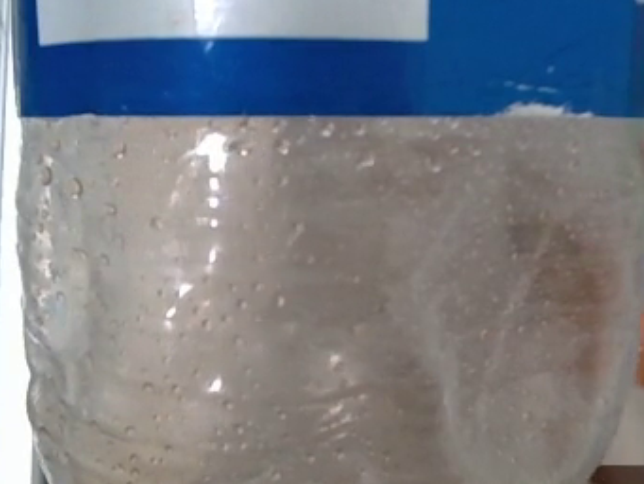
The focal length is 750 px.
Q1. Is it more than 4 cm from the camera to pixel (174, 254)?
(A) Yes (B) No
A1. A

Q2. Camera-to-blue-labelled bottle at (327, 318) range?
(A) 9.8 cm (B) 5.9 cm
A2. B

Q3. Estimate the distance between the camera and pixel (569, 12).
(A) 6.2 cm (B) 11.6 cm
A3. A

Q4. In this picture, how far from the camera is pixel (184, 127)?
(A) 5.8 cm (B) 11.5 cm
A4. A

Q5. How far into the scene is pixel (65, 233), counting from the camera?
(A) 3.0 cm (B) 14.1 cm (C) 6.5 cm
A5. C

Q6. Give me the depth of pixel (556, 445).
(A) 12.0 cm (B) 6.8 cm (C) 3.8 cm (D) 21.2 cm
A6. B

